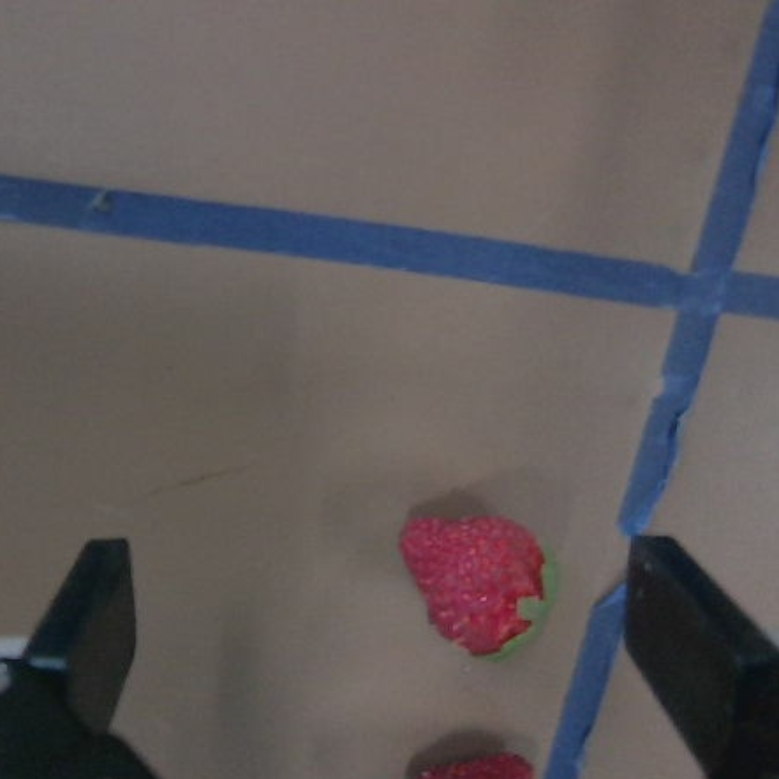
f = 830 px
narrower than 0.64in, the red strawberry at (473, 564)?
no
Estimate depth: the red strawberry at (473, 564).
7.2in
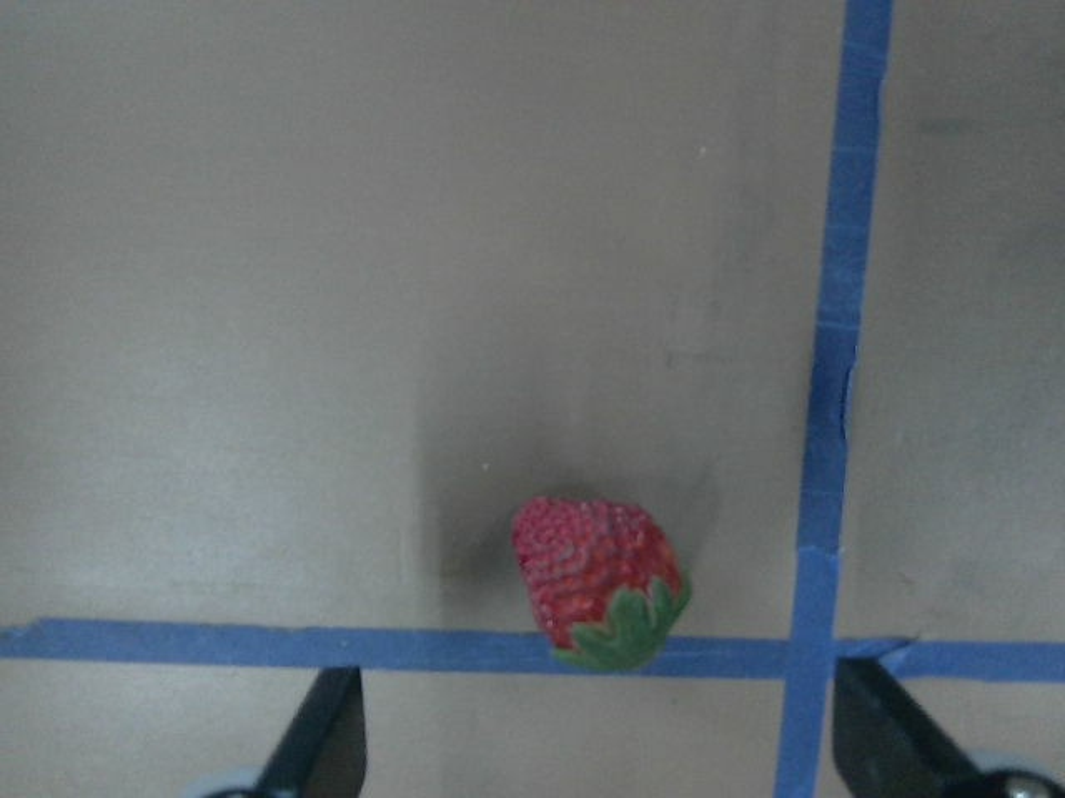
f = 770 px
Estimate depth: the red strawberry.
5.7in
